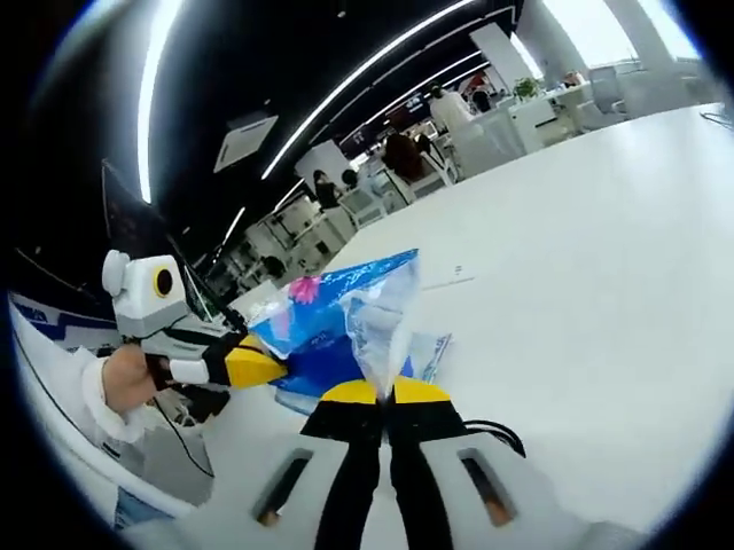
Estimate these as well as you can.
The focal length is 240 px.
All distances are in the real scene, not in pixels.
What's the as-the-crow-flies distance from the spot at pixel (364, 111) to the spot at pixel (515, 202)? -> 19.1 ft
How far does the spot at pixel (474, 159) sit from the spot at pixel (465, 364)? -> 4.7 ft
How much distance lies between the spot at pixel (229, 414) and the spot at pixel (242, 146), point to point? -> 11.4 ft
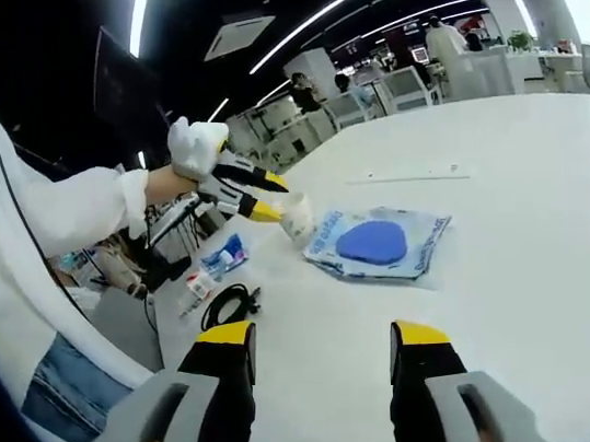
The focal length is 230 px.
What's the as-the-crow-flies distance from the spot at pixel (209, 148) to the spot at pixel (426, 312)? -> 1.0 ft
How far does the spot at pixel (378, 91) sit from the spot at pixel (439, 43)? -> 5.3 ft
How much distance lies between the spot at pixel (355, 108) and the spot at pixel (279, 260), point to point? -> 9.3 ft
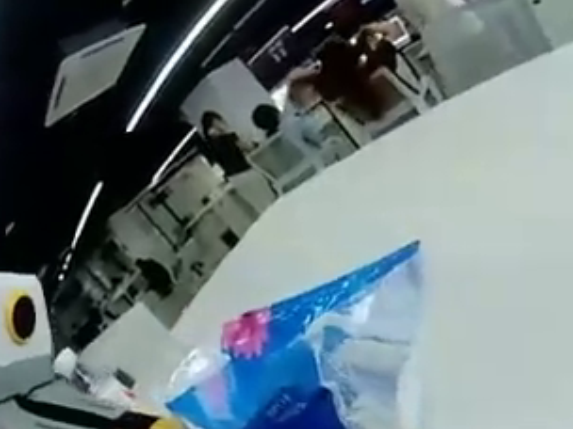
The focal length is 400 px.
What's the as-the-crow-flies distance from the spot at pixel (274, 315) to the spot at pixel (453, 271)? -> 0.6 ft
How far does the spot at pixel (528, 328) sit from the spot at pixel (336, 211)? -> 1.6 ft
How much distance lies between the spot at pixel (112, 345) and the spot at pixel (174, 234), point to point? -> 11.3 ft
